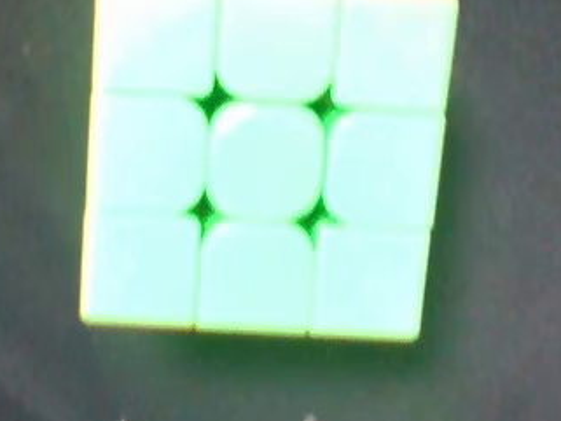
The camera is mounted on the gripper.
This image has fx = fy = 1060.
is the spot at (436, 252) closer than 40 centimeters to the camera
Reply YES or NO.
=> YES
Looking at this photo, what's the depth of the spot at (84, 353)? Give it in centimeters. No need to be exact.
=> Close to 23 centimeters.
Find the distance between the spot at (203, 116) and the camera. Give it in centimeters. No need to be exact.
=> The camera is 17 centimeters from the spot at (203, 116).
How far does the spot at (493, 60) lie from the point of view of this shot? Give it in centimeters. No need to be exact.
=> Around 23 centimeters.
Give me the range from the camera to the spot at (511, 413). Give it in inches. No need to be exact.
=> It's roughly 10 inches from the lens.
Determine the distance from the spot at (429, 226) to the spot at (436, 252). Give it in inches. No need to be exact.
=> Straight line: 2 inches.
